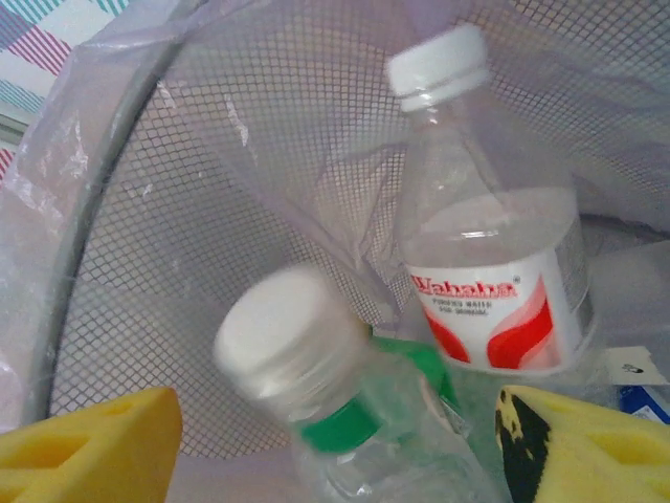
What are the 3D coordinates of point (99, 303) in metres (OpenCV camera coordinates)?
(-0.085, 0.019, 0.151)

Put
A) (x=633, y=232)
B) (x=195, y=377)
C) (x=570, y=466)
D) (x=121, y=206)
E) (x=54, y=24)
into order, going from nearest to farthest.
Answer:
(x=570, y=466)
(x=121, y=206)
(x=195, y=377)
(x=633, y=232)
(x=54, y=24)

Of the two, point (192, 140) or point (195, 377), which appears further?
point (195, 377)

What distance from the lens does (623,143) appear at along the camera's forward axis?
0.580 ft

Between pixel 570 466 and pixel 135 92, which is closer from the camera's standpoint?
pixel 570 466

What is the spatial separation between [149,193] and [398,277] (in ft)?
0.546

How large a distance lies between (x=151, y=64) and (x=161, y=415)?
110mm

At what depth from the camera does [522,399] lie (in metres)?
0.081

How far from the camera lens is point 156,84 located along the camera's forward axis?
0.139 m

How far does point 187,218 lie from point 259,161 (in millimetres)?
38

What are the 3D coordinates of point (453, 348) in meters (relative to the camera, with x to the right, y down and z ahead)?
(0.049, 0.038, 0.162)

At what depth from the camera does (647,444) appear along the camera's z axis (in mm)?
68

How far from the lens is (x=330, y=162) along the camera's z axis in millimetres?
190

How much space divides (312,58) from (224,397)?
14.6cm

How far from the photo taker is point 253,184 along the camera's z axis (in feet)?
0.585

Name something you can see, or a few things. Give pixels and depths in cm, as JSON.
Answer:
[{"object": "red-and-white-labelled bottle", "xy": [487, 252], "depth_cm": 13.7}]

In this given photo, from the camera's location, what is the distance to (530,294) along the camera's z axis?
0.139 meters

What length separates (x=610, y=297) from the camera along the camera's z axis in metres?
0.208
